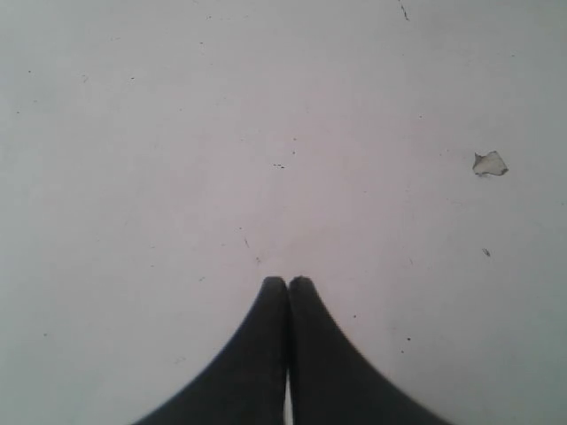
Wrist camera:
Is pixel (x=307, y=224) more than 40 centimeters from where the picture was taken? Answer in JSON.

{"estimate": false}

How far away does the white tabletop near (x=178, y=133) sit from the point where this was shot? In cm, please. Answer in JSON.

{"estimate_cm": 37.2}

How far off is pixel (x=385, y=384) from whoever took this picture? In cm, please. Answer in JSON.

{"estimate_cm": 7.0}

